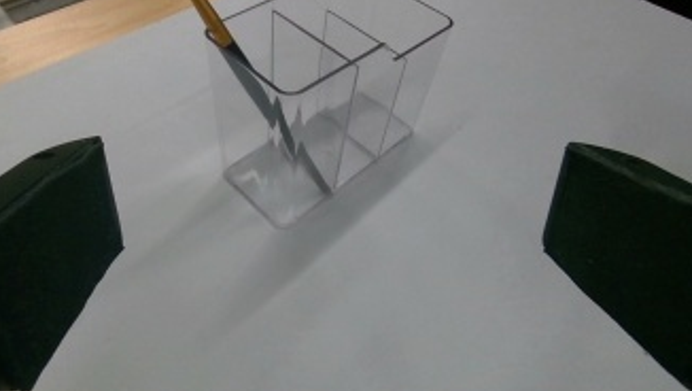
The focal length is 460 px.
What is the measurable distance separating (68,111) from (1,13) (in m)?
1.409

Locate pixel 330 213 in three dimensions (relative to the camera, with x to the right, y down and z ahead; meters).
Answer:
(-0.010, 0.011, 0.277)

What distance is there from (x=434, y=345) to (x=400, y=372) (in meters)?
0.024

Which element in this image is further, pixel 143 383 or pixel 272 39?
pixel 272 39

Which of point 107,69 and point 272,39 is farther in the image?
point 107,69

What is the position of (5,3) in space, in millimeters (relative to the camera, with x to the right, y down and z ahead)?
(-1114, -630, 1413)

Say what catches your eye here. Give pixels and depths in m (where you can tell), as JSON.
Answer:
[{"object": "clear organizer", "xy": [323, 96]}, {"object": "pencil", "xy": [206, 11], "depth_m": 0.197}]

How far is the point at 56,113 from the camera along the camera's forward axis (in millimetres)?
296

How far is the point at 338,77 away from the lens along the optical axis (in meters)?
0.202

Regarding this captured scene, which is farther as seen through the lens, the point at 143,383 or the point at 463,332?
the point at 463,332

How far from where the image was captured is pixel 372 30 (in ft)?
0.975

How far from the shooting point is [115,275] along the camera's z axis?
23.2 centimetres

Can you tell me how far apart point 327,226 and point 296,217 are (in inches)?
0.77

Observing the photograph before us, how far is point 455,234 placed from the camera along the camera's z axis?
28.0 cm

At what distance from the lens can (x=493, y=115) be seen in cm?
35.2

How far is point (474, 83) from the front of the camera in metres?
0.373

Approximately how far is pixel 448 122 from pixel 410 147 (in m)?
0.042

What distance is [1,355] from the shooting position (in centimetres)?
5.8
